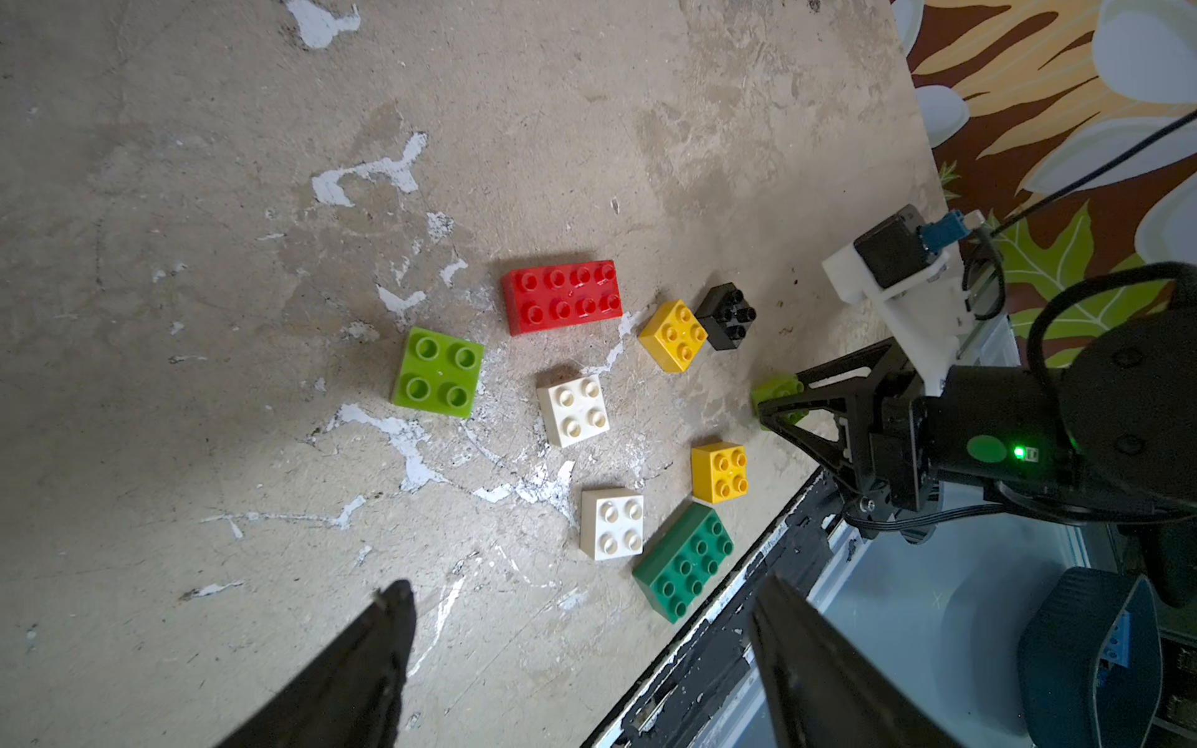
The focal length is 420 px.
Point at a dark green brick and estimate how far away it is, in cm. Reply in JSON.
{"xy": [675, 570], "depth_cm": 26.0}
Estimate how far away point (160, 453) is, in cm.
16.6
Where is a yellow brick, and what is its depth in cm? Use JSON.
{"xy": [671, 338], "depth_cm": 26.2}
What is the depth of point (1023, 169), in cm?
47.6
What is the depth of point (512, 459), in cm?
23.4
